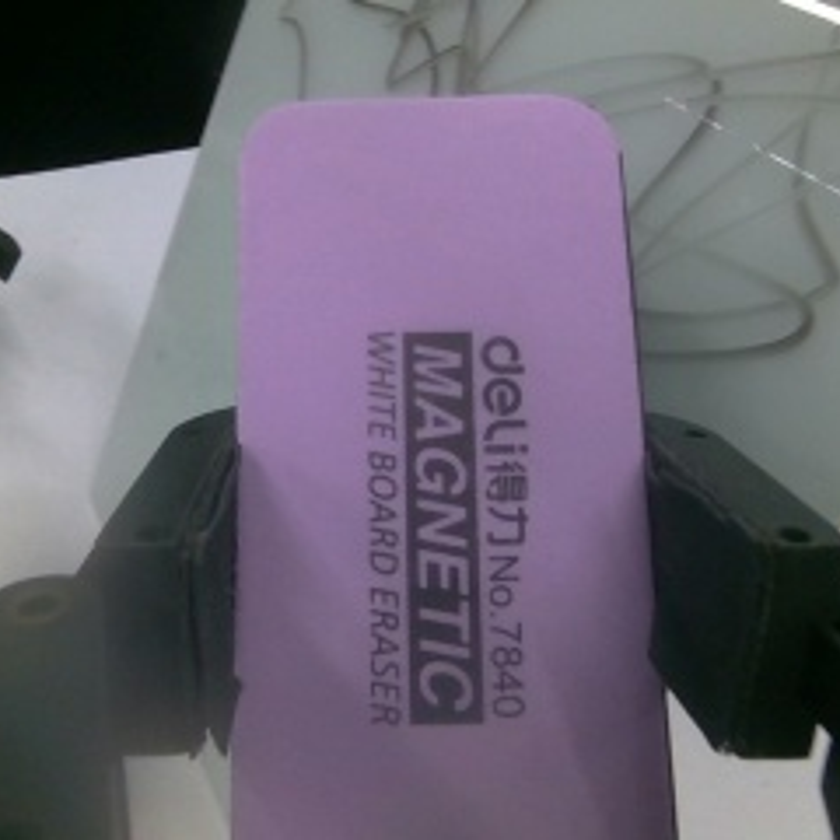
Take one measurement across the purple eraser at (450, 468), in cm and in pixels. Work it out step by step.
Real span ≈ 4.6 cm
Edges: (243, 468), (642, 468)
Apparent span = 642 - 243 = 399 px
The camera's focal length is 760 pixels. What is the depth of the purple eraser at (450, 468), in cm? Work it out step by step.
Distance = focal length * real span / apparent span = 760 * 4.6 / 399 = 8.8 cm
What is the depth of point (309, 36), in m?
0.209
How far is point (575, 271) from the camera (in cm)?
8.9
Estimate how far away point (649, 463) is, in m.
0.087
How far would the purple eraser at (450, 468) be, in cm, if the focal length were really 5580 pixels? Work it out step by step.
Distance = focal length * real span / apparent span = 5580 * 4.6 / 399 = 64.3 cm
